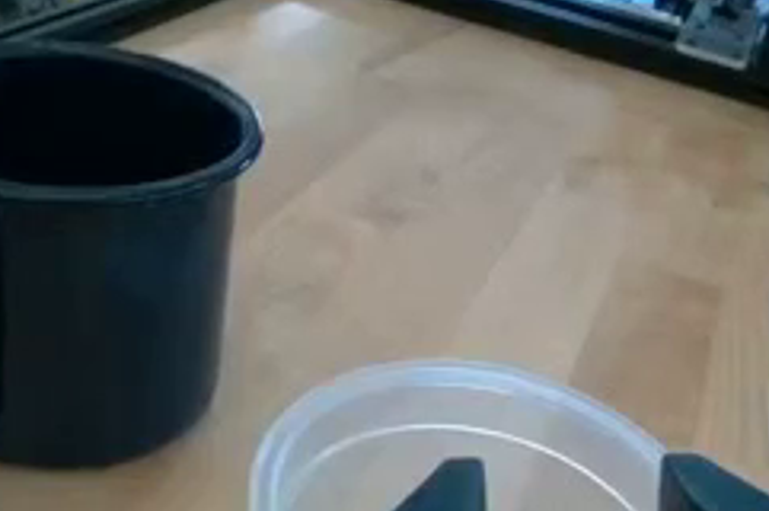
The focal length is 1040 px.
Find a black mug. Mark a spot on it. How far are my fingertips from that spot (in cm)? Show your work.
Where the fingertips would meet: at (567, 490), depth ≈ 11.0 cm
Black mug: at (62, 151), depth ≈ 32.5 cm
Ahead = object depth - fingertip depth = 32.5 - 11.0 = 21.5 cm
Right of the fingertips ≈ -13.9 cm
Down from the fingertips ≈ -6.9 cm
Distance = √(ahead² + right² + down²) = √(21.5² + (-13.9)² + (-6.9)²) = 26.5 cm
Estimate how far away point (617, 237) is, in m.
0.489
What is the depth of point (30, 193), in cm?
24.2
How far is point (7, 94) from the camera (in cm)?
30.9
